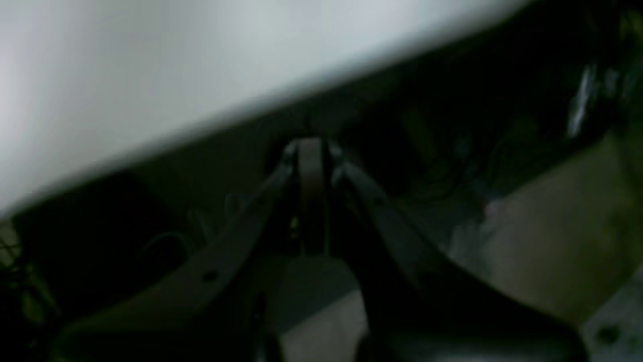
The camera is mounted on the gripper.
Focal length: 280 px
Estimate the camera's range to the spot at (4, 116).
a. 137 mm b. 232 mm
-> a
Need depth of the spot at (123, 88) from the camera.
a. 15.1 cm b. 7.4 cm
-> a
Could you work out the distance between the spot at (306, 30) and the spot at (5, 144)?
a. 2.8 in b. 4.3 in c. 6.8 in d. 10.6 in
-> c
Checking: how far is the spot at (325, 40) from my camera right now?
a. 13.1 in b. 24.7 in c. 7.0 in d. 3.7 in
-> c
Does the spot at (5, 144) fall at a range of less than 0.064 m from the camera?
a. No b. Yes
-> a
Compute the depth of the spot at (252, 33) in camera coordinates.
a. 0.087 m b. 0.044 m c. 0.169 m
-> c
